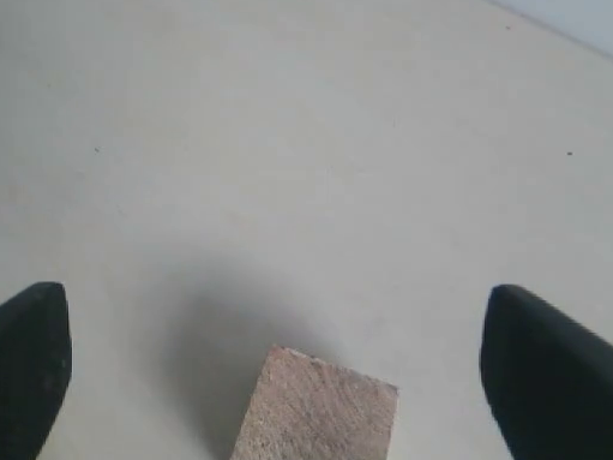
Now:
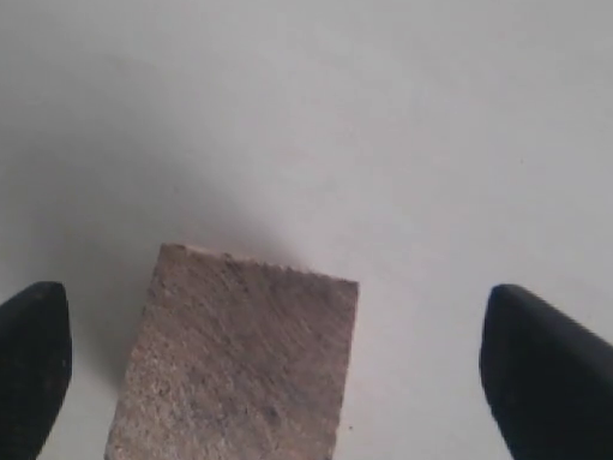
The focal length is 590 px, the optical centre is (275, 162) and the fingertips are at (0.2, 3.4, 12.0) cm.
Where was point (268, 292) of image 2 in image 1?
[338, 385]
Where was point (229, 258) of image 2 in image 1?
[313, 359]
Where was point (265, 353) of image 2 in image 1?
[333, 427]
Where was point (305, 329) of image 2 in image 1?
[361, 415]
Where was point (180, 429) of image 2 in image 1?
out of view
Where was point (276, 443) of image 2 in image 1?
out of view
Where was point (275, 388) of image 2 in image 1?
[338, 453]
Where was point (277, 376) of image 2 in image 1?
[341, 444]
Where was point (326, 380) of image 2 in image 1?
[374, 452]
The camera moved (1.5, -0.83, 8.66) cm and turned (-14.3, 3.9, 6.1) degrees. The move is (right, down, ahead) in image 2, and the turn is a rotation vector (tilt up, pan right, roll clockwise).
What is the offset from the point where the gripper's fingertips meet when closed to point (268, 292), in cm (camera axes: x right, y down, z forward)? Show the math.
Match in image 1: (338, 385)
Lens distortion: small
With the camera's turn undone = (338, 385) rotated by (14.3, -3.9, -6.1) degrees = (309, 222)
Parallax in y = 222 - 292 = -70 px
Pixels from centre = 222 - 162 = 60 px
Depth = (focal length * move down - pixels from centre * move ahead) / parallax = (590 * (-0.83) - 60 * 8.66) / (-70) = (-489.7 - 519.6) / (-70) = -1009.3 / (-70) = 14.4 cm
Right of the camera = (x - centre x) * depth / focal length = (268 - 275) * 14.4 / 590 = -0.2 cm
Down from the camera = (y - centre y) * depth / focal length = (292 - 162) * 14.4 / 590 = 3.2 cm
From the fingertips = (right, down, depth) - fingertips = (-0.2, 3.2, 14.4) - (0.2, 3.4, 12.0) = (-0.4, -0.2, 2.4) cm
Between the fingers? no
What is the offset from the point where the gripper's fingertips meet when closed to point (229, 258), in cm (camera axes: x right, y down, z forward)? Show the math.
Match in image 1: (313, 359)
Lens distortion: small
With the camera's turn undone = (313, 359) rotated by (14.3, -3.9, -6.1) degrees = (284, 202)
Parallax in y = 202 - 258 = -56 px
Pixels from centre = 202 - 162 = 40 px
Depth = (focal length * move down - pixels from centre * move ahead) / parallax = (590 * (-0.83) - 40 * 8.66) / (-56) = (-489.7 - 346.4) / (-56) = -836.1 / (-56) = 14.9 cm
Right of the camera = (x - centre x) * depth / focal length = (229 - 275) * 14.9 / 590 = -1.2 cm
Down from the camera = (y - centre y) * depth / focal length = (258 - 162) * 14.9 / 590 = 2.4 cm
From the fingertips = (right, down, depth) - fingertips = (-1.2, 2.4, 14.9) - (0.2, 3.4, 12.0) = (-1.4, -1.0, 2.9) cm
Between the fingers? no
